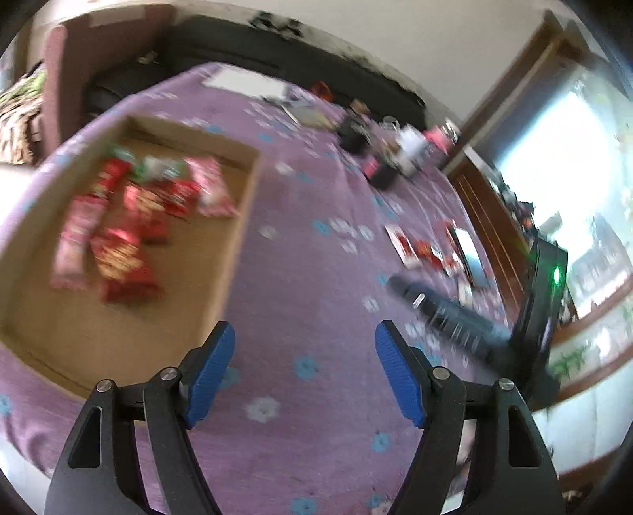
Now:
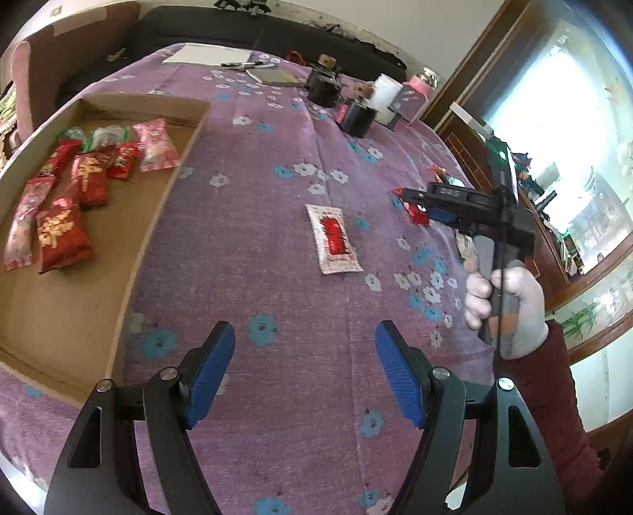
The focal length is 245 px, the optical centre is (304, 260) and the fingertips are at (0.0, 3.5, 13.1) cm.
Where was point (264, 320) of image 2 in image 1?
[307, 360]
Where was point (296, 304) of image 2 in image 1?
[332, 347]
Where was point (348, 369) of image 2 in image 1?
[366, 399]
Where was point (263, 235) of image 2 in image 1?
[306, 287]
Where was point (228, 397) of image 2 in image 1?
[277, 419]
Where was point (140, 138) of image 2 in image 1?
[195, 176]
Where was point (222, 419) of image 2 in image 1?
[271, 435]
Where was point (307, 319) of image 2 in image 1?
[339, 360]
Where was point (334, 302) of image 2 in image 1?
[359, 346]
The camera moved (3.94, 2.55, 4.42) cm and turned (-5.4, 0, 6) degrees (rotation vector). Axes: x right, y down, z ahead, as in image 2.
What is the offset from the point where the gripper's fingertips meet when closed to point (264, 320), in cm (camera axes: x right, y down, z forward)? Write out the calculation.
Same point in image 1: (307, 360)
Lens distortion: small
Corrected for the turn = (307, 360) rotated by (5.4, 0, -6) degrees = (316, 333)
Parallax in x = 316 − 264 = 52 px
Pixels from centre = 316 − 304 = 12 px
Depth = (focal length × move right − pixels from centre × move ahead) / parallax = (245 × 3.94 − 12 × 4.42) / 52 = (965.3 − 53.04) / 52 = 912.26 / 52 = 17.5 cm
Right of the camera ≈ -3.0 cm
Down from the camera ≈ 4.4 cm
From the fingertips = (right, down, depth) − fingertips = (-3.0, 4.4, 17.5) − (0.0, 3.5, 13.1) = (-3.0, 0.9, 4.4) cm
Would the fingertips close on that exact spot? no
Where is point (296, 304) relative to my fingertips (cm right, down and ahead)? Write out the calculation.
Same point in image 1: (332, 347)
Lens distortion: small
Corrected for the turn = (332, 347) rotated by (5.4, 0, -6) degrees = (339, 319)
Parallax in x = 339 − 296 = 43 px
Pixels from centre = 339 − 304 = 35 px
Depth = (focal length × move right − pixels from centre × move ahead) / parallax = (245 × 3.94 − 35 × 4.42) / 43 = (965.3 − 154.7) / 43 = 810.6 / 43 = 18.9 cm
Right of the camera = (x − centre x) × depth / focal length = (296 − 304) × 18.9 / 245 = -0.6 cm
Down from the camera = (y − centre y) × depth / focal length = (304 − 260) × 18.9 / 245 = 3.4 cm
From the fingertips = (right, down, depth) − fingertips = (-0.6, 3.4, 18.9) − (0.0, 3.5, 13.1) = (-0.6, -0.1, 5.8) cm
Would the fingertips close on that exact spot? no
